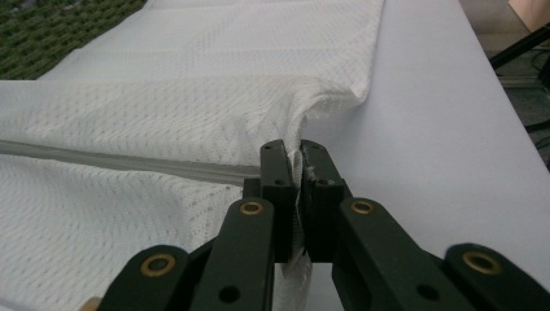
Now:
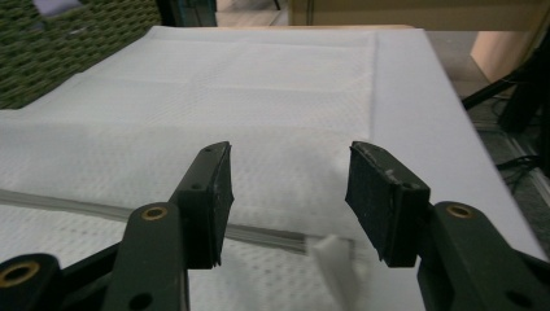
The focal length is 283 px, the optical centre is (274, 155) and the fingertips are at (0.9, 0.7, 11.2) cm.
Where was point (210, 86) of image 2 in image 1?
[205, 51]
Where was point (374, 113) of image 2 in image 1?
[375, 64]
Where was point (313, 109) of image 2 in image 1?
[308, 65]
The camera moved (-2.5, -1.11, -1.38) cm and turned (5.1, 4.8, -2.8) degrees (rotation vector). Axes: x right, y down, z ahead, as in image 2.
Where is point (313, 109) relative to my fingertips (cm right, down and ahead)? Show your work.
Same point in image 1: (308, 65)
Lens distortion: small
With the camera's turn undone = (308, 65) rotated by (-5.1, -4.8, 2.8) degrees = (287, 94)
Parallax in x = 287 - 313 = -26 px
Pixels from centre = 287 - 274 = 13 px
Depth = (focal length * move right - pixels from centre * move ahead) / parallax = (283 * (-2.5) - 13 * (-1.38)) / (-26) = (-707.5 - (-17.94)) / (-26) = -689.56 / (-26) = 26.5 cm
Right of the camera = (x - centre x) * depth / focal length = (313 - 274) * 26.5 / 283 = 3.7 cm
Down from the camera = (y - centre y) * depth / focal length = (109 - 155) * 26.5 / 283 = -4.3 cm
Offset = (right, down, depth) - fingertips = (3.7, -4.3, 26.5) - (0.9, 0.7, 11.2) = (2.8, -5.0, 15.3) cm
Between the fingers? no
